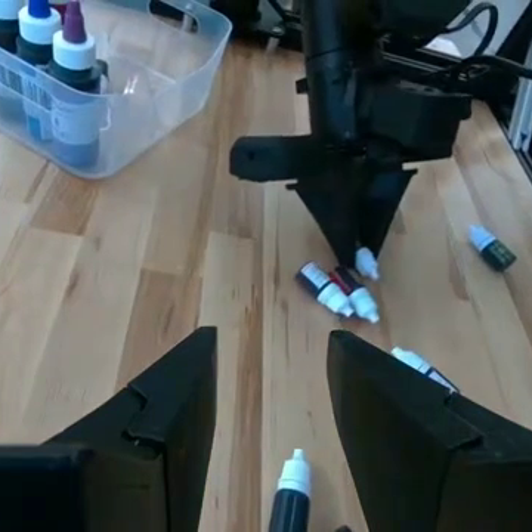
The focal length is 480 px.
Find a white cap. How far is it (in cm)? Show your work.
Pixel: (296, 473)
Edges: (294, 449), (294, 489)
Apparent size = 489 - 449 = 40 px
True size ~ 2.2 cm
Distance from the camera = focal length * true size / apparent size = 480 * 2.2 / 40 = 26.4 cm
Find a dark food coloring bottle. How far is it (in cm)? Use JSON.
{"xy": [76, 67], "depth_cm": 31.8}
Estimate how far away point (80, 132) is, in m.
0.342
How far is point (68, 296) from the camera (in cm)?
31.0
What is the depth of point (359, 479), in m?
0.086
